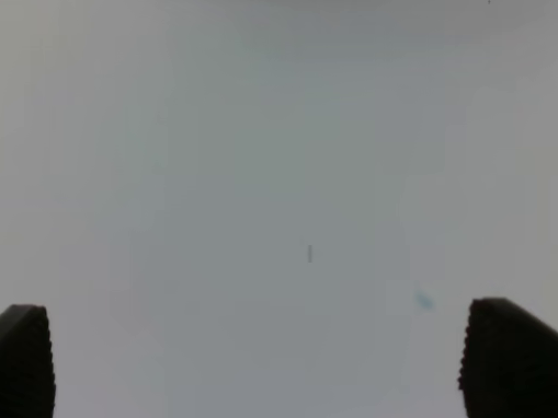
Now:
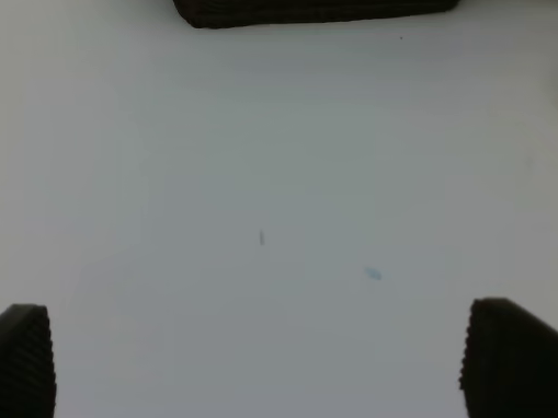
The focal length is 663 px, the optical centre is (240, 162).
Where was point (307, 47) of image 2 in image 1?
[379, 10]
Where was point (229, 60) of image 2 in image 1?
[289, 27]
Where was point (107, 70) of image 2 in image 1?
[156, 37]
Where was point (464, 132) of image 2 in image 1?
[546, 128]
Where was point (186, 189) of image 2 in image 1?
[238, 189]
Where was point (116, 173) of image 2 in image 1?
[165, 167]
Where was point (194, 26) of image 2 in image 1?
out of view
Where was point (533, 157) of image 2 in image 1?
out of view
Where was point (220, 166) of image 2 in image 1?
[274, 163]
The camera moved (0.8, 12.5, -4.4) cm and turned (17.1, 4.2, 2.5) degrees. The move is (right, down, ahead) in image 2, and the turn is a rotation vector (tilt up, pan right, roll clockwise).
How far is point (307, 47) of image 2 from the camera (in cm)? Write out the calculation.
Match in image 1: (379, 10)
Lens distortion: small
With the camera's turn undone = (379, 10) rotated by (-17.1, -4.2, -2.5) degrees = (324, 207)
Disparity in y = 207 - 47 = 160 px
Pixels from centre = 207 - 162 = 45 px
Depth = (focal length · move down - pixels from centre · move ahead) / disparity = (663 · 12.5 - 45 · (-4.4)) / 160 = (8287.5 - (-198)) / 160 = 8485.5 / 160 = 53.0 cm
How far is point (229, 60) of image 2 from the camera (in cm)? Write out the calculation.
Match in image 1: (289, 27)
Lens distortion: small
With the camera's turn undone = (289, 27) rotated by (-17.1, -4.2, -2.5) degrees = (238, 226)
Disparity in y = 226 - 60 = 166 px
Pixels from centre = 226 - 162 = 64 px
Depth = (focal length · move down - pixels from centre · move ahead) / disparity = (663 · 12.5 - 64 · (-4.4)) / 166 = (8287.5 - (-281.6)) / 166 = 8569.1 / 166 = 51.6 cm
